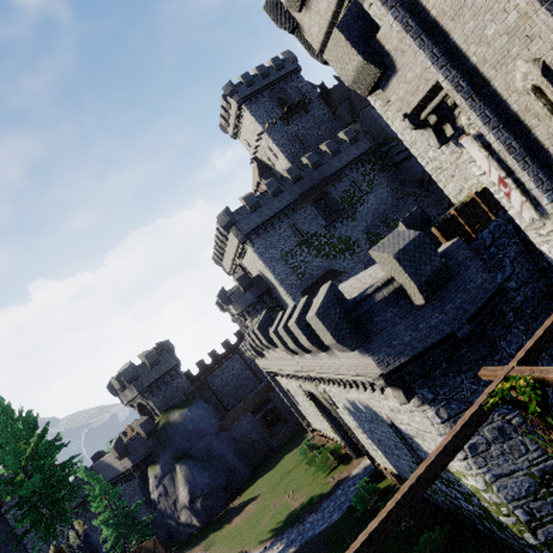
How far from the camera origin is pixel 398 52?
10936 mm

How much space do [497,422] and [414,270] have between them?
5984 millimetres

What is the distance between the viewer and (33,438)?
36949 mm

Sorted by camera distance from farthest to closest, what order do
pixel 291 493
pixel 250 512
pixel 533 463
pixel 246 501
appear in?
1. pixel 246 501
2. pixel 250 512
3. pixel 291 493
4. pixel 533 463

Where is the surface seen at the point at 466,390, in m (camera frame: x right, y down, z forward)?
(6.36, 3.71, 14.98)

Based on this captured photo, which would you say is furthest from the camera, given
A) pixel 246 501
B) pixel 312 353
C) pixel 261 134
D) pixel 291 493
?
pixel 261 134

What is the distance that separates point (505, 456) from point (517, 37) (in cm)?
1301

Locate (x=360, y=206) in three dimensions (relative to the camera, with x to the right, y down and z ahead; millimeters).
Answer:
(10049, -8379, 51862)

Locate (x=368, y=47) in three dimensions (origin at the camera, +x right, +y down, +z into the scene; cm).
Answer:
(256, -634, 1155)

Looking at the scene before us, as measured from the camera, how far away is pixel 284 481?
4204 cm

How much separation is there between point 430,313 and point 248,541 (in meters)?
29.9

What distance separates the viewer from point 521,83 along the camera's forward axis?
29.5 feet

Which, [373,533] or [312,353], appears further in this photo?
[312,353]

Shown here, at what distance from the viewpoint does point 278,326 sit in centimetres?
2509

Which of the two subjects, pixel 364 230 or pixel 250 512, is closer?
pixel 250 512

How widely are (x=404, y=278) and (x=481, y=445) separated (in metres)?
6.49

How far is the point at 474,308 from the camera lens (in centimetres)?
1412

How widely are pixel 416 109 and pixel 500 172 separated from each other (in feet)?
9.39

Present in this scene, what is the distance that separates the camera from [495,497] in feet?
51.7

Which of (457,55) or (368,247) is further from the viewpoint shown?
(368,247)

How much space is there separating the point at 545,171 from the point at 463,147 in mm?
2576

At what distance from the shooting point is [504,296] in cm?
1449

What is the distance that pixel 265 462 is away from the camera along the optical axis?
50925mm
